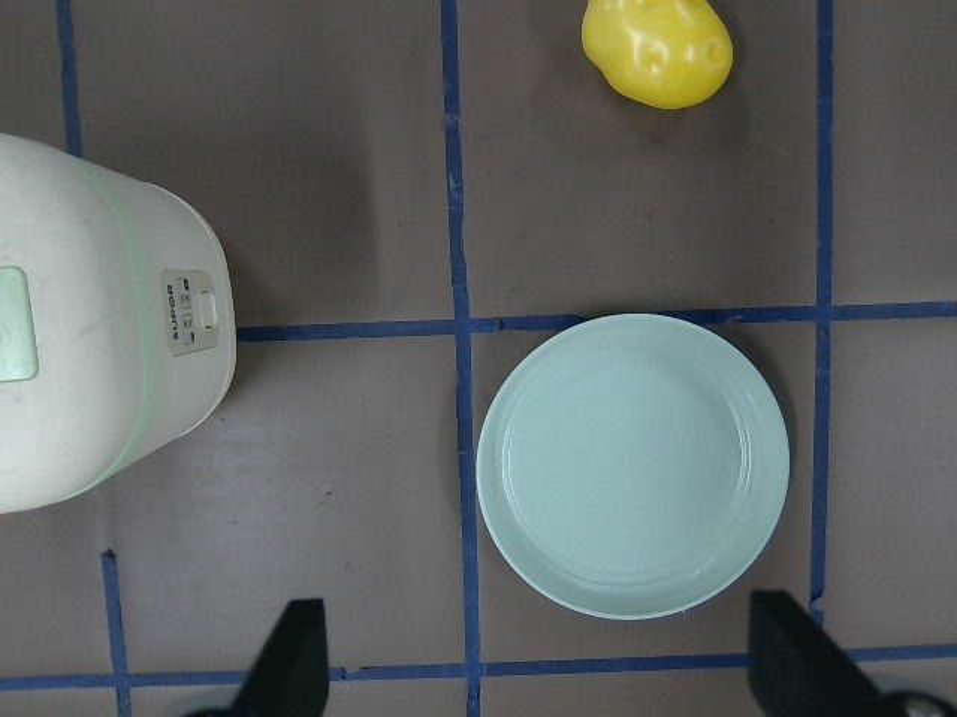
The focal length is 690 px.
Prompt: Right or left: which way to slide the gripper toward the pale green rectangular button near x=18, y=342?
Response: left

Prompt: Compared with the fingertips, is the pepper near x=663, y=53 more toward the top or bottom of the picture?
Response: top

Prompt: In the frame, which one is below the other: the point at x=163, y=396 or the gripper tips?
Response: the gripper tips

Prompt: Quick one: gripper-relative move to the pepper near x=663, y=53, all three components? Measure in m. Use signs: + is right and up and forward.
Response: +0.092, +0.212, +0.259

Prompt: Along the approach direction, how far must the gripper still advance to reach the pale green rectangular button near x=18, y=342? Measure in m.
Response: 0.122

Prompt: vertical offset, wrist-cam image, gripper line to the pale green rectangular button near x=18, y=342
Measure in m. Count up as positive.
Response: +0.054

